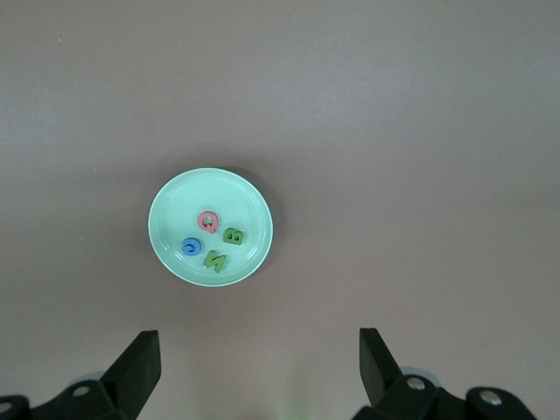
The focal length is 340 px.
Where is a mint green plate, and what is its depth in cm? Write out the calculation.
Position in the image: (201, 190)
Edge pixels: (149, 227), (272, 227)
Span in pixels = 272 − 149 = 123 px
Actual span ≈ 19.7 cm
Depth = focal length × actual span / span in pixels = 340 × 19.7 / 123 = 54.5 cm
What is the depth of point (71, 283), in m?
0.585
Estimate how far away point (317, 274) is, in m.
0.590
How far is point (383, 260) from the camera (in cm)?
58.7
